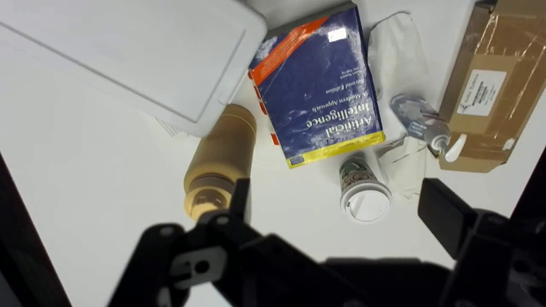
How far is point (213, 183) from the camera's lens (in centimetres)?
38.8

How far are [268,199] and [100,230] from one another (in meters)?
0.42

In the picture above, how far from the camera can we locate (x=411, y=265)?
0.310 ft

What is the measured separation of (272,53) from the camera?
0.48 metres

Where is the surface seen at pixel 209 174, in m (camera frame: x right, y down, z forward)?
(-0.086, 0.026, 0.404)

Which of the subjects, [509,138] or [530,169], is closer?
[509,138]

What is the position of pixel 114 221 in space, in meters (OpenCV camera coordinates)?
(-0.381, 0.158, 0.738)

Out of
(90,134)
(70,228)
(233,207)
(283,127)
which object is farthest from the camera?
(70,228)

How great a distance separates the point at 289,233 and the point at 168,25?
52.8cm

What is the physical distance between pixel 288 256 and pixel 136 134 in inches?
23.50

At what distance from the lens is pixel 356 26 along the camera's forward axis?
465mm

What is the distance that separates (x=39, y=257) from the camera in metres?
1.71

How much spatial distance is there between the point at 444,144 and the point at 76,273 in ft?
3.05

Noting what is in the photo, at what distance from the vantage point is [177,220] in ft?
2.41

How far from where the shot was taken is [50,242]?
777 mm

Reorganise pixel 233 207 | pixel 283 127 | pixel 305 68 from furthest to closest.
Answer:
1. pixel 283 127
2. pixel 305 68
3. pixel 233 207

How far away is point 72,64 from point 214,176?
0.817ft

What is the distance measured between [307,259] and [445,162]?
1.964ft

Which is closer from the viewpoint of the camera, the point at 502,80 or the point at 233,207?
the point at 233,207

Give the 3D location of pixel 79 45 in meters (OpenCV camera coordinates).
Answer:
(-0.259, -0.144, 0.414)

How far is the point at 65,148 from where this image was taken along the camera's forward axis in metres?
0.64

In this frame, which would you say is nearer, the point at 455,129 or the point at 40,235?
the point at 455,129

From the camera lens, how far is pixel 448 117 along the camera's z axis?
556 mm
